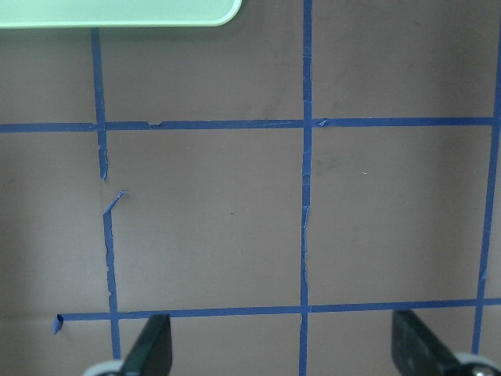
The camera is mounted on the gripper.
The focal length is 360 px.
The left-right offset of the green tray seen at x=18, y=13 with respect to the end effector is 273 millimeters to the left.
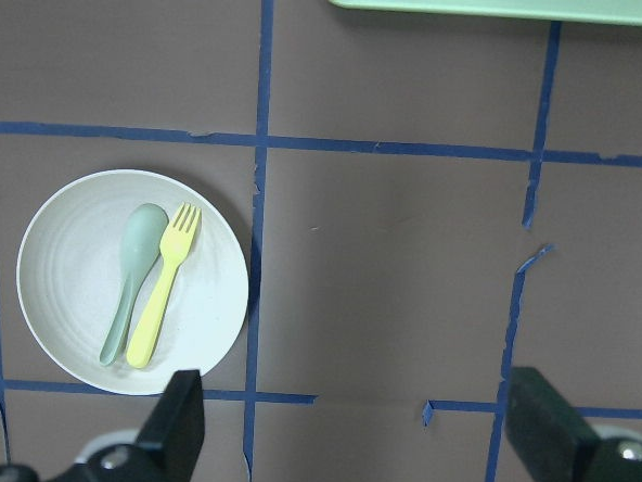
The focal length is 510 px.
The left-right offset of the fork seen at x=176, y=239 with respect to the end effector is 139 millimeters to the left.
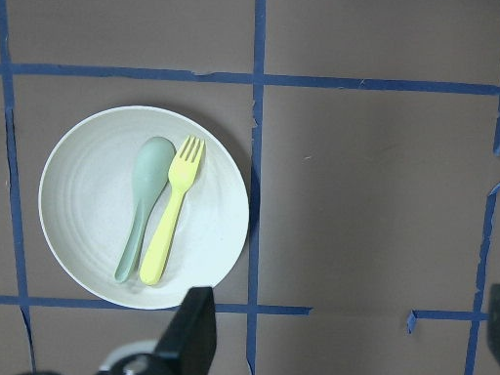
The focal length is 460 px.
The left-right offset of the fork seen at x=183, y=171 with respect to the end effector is 147 millimeters to the left.
